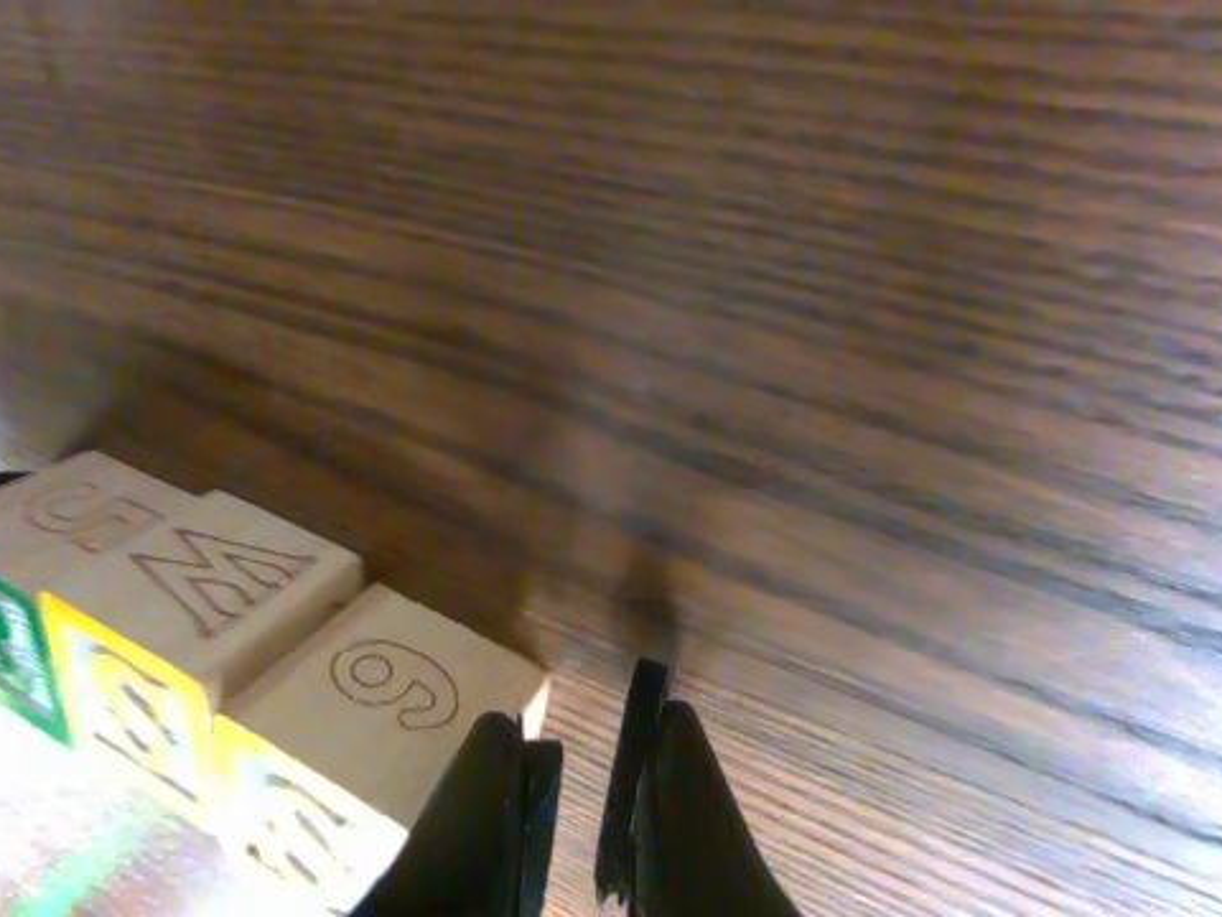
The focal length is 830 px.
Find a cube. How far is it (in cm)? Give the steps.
Pixel: (202, 599)
Opposite edges: (99, 751), (256, 507)
Span in the image = √((256 − 99)² + (751 − 507)²) = 290 px
Actual span ≈ 4.0 cm
Distance from the camera = focal length × actual span / span in the image = 830 × 4.0 / 290 = 11.4 cm
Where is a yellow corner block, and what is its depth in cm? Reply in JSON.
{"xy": [136, 704], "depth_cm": 10.5}
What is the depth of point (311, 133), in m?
0.095
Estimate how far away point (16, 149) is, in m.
0.122
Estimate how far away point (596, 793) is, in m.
0.117
